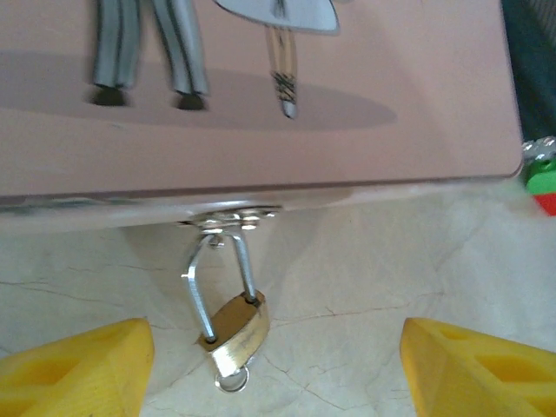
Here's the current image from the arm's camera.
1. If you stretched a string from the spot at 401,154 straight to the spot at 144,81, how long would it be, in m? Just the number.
0.070
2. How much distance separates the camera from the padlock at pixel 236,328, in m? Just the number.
0.126
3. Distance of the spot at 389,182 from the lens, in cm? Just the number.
9.3
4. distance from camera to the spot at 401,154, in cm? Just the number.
9.7
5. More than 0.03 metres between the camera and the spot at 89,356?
yes
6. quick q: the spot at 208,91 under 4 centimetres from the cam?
no
